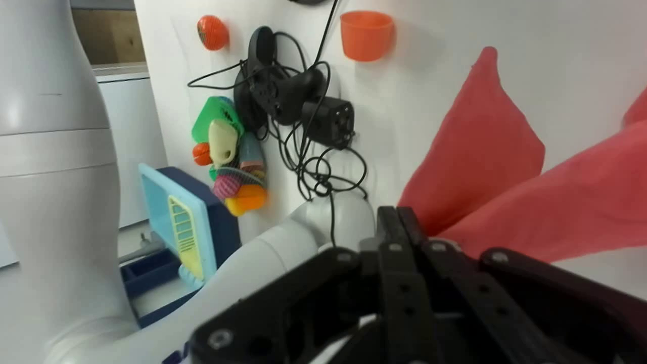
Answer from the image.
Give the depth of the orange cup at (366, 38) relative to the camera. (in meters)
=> 0.400 m.
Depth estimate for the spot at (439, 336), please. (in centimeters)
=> 8.2 cm.
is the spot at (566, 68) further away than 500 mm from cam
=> No.
